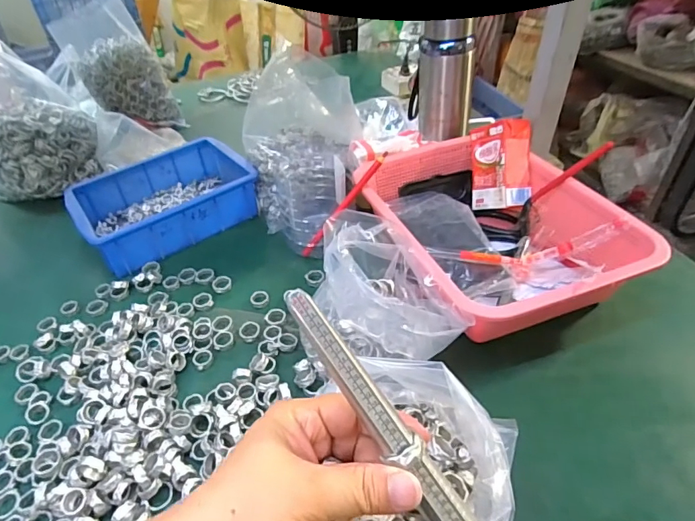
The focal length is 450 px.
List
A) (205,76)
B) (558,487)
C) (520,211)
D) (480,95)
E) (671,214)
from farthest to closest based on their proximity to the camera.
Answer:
1. (205,76)
2. (480,95)
3. (671,214)
4. (520,211)
5. (558,487)

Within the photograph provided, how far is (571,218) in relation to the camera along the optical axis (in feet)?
1.721

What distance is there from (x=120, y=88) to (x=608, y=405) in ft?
2.997

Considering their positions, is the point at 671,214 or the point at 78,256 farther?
the point at 671,214

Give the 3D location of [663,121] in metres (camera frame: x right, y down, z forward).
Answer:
(1.101, -0.490, 1.687)

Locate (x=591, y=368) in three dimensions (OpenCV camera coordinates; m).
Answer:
(0.227, 0.102, 0.446)

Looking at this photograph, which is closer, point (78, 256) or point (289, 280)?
point (289, 280)

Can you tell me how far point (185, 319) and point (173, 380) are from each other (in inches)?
3.14

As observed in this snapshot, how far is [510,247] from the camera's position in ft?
1.802

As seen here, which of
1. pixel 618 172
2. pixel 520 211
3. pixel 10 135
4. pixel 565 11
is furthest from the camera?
pixel 618 172

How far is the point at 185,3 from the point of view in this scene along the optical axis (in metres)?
2.115

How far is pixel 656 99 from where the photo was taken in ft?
5.606

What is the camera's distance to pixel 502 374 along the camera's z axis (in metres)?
0.451

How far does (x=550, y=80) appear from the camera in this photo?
0.537 metres

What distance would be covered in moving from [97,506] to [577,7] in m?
0.647

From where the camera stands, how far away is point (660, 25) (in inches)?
59.97

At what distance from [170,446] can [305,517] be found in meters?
0.232

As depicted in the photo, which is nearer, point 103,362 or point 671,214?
point 103,362

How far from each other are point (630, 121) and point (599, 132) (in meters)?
0.103

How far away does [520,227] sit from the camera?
0.575 metres

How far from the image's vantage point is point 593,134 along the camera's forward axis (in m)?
1.874

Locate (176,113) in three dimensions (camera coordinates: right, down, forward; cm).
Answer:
(-36.7, -31.3, 92.8)

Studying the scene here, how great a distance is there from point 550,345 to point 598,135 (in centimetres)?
168.1
